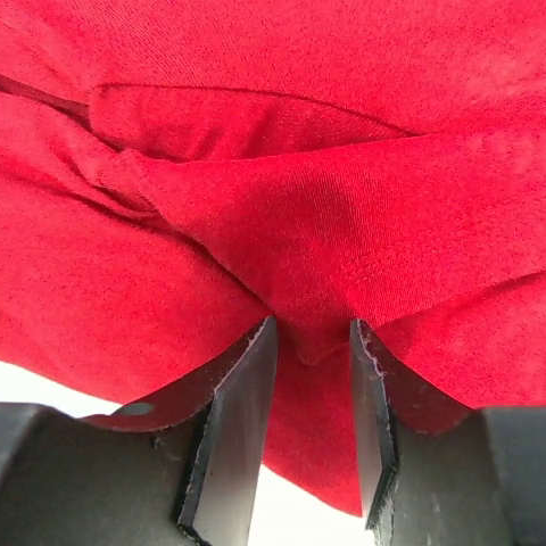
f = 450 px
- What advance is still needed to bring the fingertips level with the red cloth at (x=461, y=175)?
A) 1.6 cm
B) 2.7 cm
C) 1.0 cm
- B
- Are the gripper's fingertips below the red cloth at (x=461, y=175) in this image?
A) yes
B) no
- A
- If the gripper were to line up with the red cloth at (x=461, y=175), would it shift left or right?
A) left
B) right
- B
